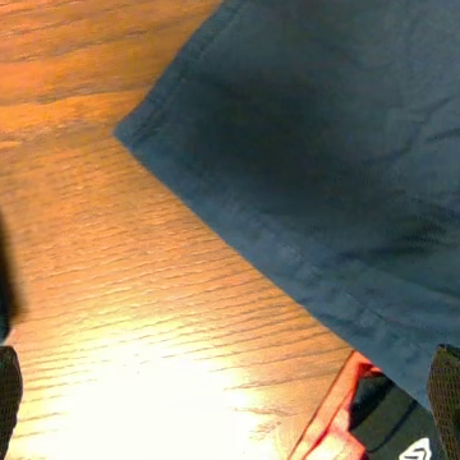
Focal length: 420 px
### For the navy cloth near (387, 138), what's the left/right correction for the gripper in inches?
3.6 right

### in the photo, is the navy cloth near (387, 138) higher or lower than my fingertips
higher

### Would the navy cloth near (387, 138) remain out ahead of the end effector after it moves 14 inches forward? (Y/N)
N

